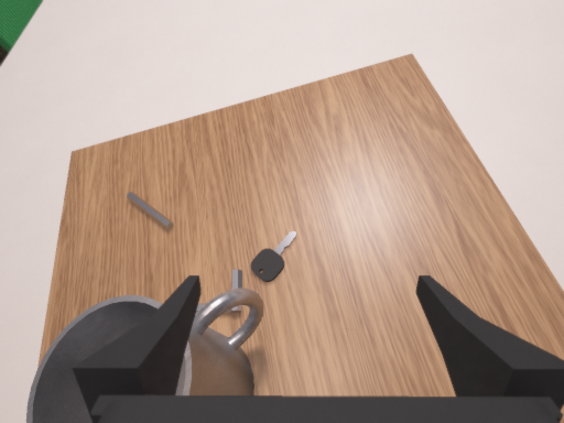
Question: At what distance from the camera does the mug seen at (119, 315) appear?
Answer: It's 19.3 centimeters away.

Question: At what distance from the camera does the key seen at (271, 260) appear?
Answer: It's 29.1 centimeters away.

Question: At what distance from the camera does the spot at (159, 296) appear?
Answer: It's 29.8 centimeters away.

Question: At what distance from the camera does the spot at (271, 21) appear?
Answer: It's 46.3 centimeters away.

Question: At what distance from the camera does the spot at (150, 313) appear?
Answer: It's 20.1 centimeters away.

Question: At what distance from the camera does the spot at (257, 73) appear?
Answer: It's 41.8 centimeters away.

